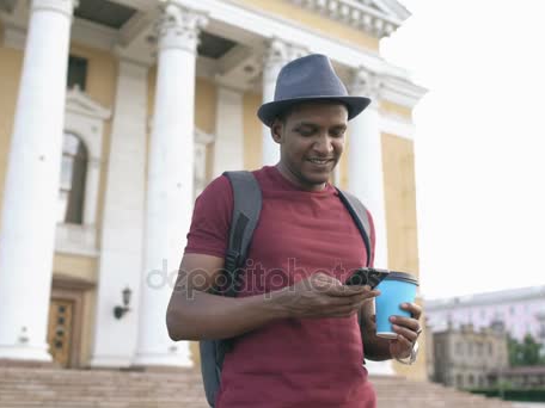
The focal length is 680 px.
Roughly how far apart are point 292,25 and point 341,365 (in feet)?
61.1

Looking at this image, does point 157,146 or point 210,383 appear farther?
point 157,146

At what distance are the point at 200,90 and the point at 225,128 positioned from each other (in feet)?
5.12

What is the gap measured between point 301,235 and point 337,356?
15.6 inches

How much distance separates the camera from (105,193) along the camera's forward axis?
2051 cm

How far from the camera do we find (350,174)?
20.8 m

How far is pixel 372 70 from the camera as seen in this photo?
2128cm

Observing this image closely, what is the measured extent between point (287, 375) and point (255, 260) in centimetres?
37

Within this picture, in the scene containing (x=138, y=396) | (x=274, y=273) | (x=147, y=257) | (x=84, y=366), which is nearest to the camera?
(x=274, y=273)

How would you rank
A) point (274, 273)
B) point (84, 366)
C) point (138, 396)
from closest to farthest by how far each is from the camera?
point (274, 273) → point (138, 396) → point (84, 366)

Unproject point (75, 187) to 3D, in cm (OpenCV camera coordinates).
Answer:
(-589, -48, 2023)

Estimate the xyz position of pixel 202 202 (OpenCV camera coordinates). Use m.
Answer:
(-0.23, -0.01, 2.19)

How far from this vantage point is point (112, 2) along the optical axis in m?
19.2

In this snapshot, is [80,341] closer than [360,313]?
No

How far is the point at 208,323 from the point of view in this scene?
2.01 metres

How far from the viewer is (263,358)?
80.0 inches

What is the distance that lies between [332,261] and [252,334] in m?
0.37

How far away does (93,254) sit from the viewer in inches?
787

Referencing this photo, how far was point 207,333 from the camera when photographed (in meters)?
2.01

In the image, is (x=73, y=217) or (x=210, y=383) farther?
(x=73, y=217)

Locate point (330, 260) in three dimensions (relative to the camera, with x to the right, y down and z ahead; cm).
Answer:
(19, 19, 222)

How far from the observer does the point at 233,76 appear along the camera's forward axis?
23.0 m

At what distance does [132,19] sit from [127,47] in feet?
3.95
